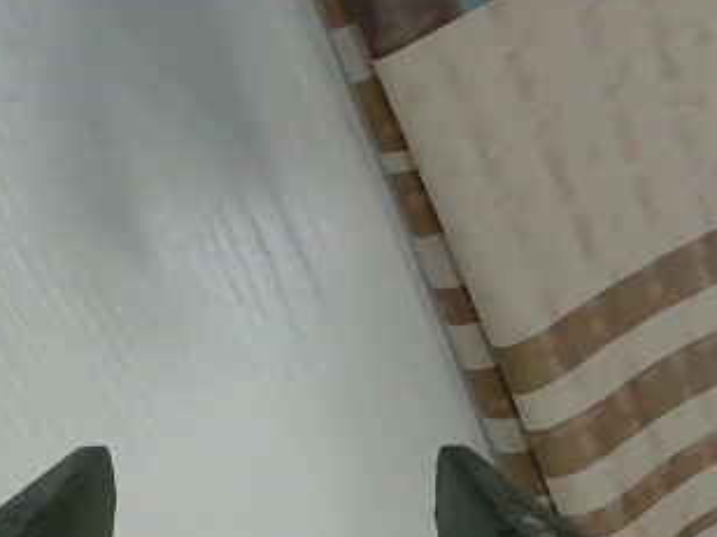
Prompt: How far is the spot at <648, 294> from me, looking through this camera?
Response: Approximately 0.181 metres.

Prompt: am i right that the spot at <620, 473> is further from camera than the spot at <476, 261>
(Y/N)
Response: Y.

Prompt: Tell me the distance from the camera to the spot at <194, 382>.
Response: Approximately 0.188 metres.

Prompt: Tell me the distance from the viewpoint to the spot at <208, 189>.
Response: Approximately 0.168 metres.

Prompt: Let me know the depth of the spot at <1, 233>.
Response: Approximately 0.169 metres.

